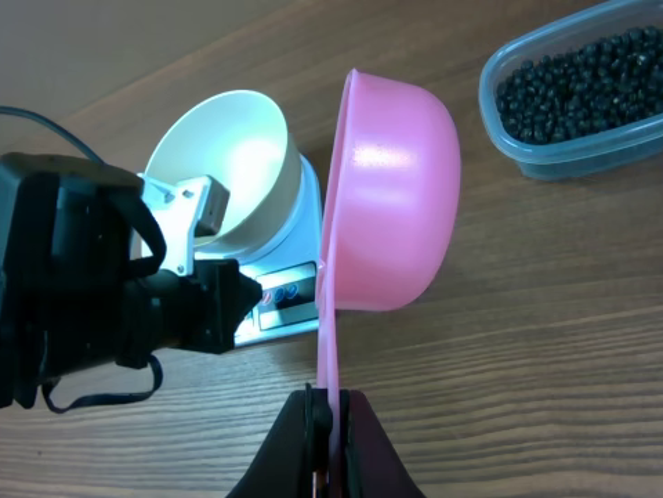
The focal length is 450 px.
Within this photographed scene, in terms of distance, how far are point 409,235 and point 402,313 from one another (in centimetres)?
30.2

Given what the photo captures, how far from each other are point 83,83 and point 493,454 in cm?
78.4

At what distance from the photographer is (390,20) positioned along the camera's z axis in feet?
1.75

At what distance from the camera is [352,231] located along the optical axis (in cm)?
10.1

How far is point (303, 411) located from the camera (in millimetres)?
80

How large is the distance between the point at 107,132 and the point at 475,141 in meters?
0.57

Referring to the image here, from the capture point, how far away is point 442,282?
39.1cm

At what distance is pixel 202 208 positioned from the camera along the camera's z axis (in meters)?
0.33

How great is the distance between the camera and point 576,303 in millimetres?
342

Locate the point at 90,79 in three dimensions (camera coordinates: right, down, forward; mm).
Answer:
(-394, -277, 723)

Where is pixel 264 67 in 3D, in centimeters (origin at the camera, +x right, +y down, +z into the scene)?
(-9.0, -24.5, 60.1)

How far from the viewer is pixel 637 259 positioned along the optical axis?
0.34 metres

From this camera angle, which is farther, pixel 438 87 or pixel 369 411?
pixel 438 87

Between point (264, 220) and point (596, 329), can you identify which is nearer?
point (596, 329)

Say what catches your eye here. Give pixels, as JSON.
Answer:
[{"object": "clear tub", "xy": [540, 152]}]

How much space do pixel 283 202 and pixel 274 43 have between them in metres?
0.32

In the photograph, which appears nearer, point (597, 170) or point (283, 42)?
point (597, 170)

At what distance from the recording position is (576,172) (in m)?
0.36
